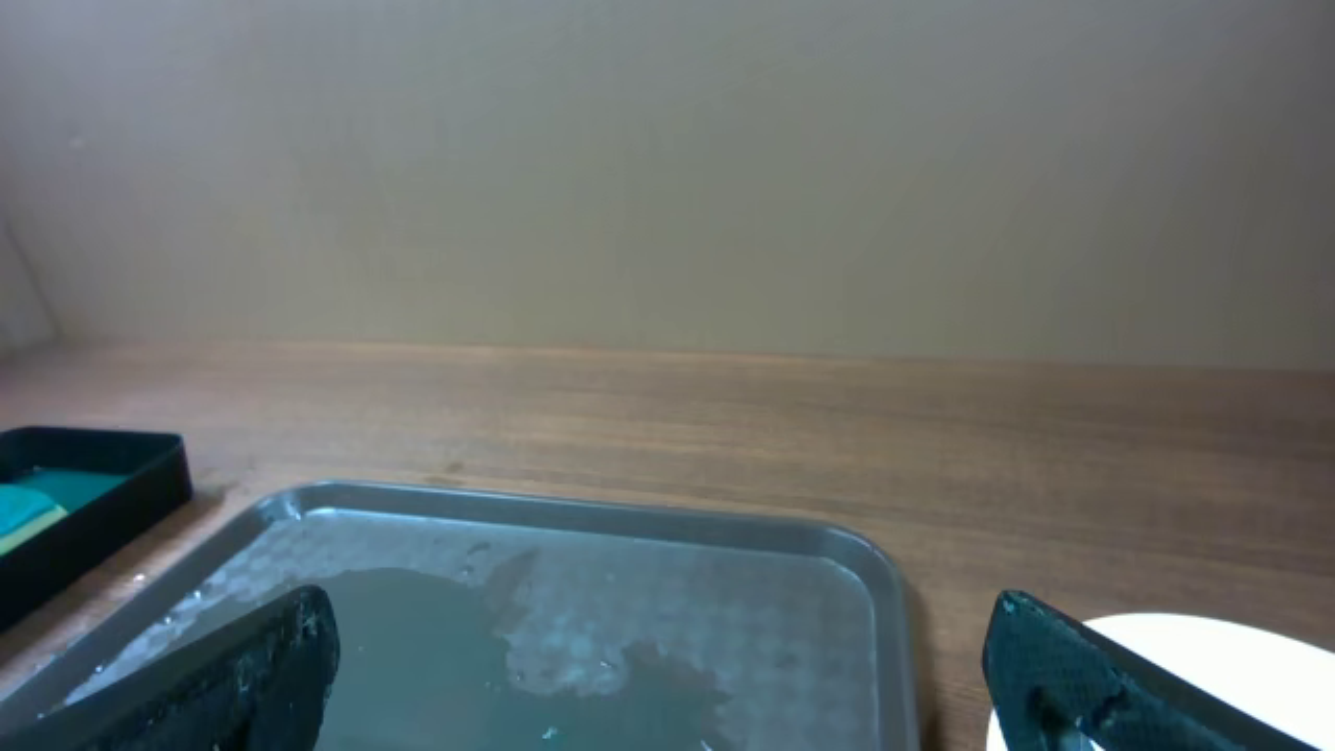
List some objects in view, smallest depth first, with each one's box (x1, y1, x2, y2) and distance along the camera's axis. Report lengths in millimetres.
- white plate: [987, 613, 1335, 751], 259 mm
- gray metal tray: [0, 482, 918, 751], 349 mm
- black box: [0, 428, 192, 630], 429 mm

